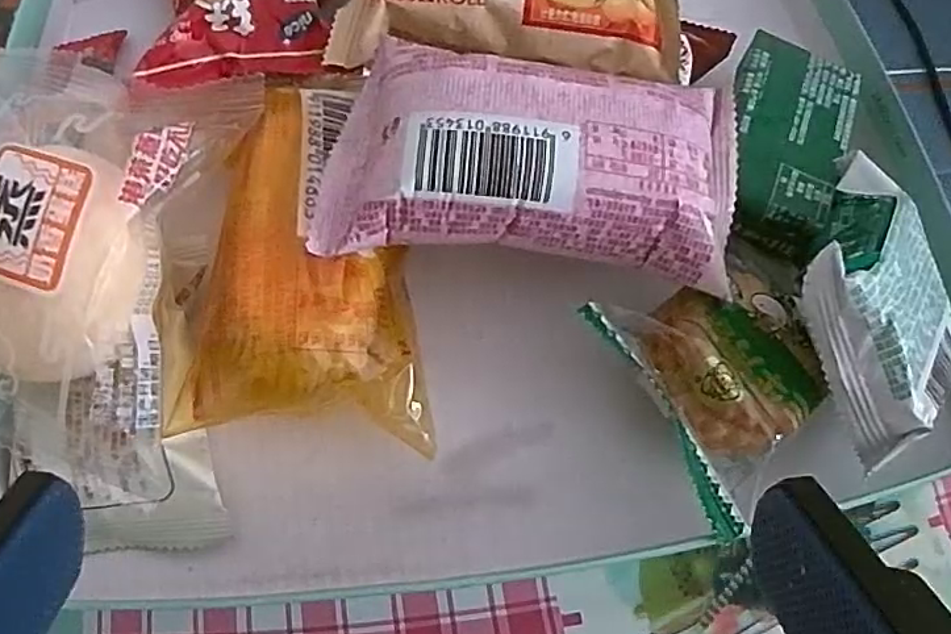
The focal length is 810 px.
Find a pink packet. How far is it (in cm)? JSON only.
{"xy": [458, 142], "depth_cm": 18.5}
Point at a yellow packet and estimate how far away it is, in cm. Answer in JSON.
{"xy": [290, 333], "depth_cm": 18.6}
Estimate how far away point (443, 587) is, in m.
0.184
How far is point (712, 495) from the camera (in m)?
0.172
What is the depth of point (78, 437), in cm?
18.0
